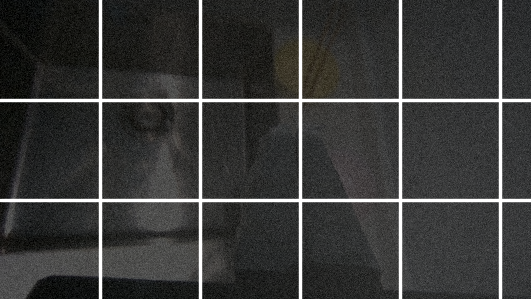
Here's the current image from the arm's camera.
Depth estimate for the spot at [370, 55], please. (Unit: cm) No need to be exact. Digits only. 51
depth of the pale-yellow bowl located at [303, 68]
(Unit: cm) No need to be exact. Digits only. 50
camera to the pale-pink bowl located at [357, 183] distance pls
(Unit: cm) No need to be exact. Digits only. 44
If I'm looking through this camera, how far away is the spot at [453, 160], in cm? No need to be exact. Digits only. 35
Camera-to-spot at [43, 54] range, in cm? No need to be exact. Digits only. 57
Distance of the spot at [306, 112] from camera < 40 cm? No.
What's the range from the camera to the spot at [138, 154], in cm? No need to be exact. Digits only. 60
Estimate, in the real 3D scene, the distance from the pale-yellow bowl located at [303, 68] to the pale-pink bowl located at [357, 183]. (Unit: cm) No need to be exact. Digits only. 23
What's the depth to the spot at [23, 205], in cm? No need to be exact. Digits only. 52
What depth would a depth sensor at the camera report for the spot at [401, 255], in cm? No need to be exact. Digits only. 42
